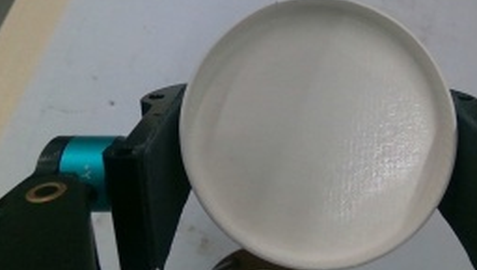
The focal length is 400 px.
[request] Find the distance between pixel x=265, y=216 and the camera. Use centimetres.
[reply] Pixel x=265, y=216 sits about 9.0 cm away.
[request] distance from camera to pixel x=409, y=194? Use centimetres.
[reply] About 8.7 cm.
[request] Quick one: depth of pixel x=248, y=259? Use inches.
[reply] Somewhere near 13.5 in.
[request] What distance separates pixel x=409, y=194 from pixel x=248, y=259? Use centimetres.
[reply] Somewhere around 27.2 cm.
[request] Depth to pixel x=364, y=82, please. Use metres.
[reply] Close to 0.091 m.
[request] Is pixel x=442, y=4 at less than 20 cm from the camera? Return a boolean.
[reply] false
